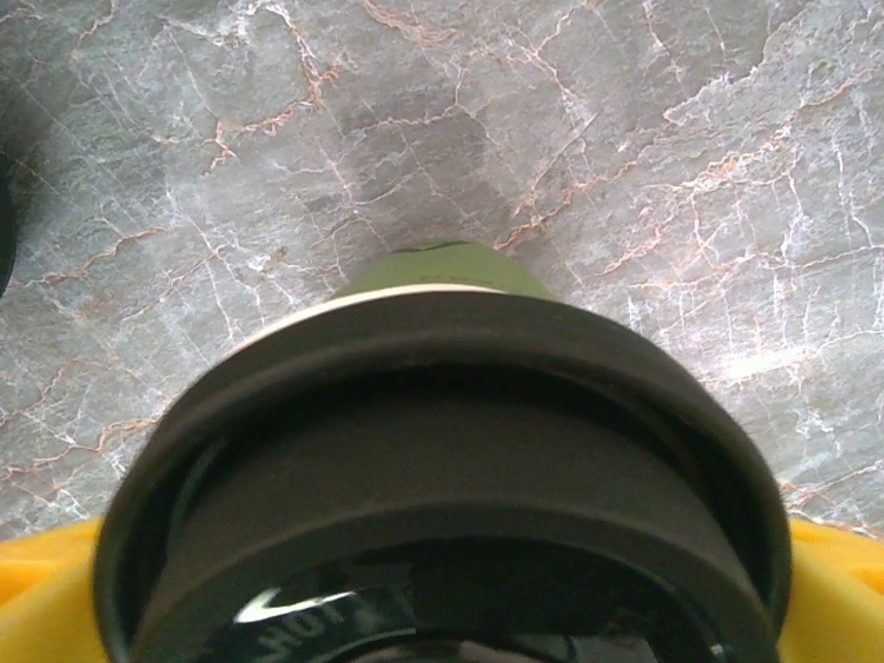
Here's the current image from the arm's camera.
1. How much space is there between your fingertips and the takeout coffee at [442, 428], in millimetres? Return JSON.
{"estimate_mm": 50}
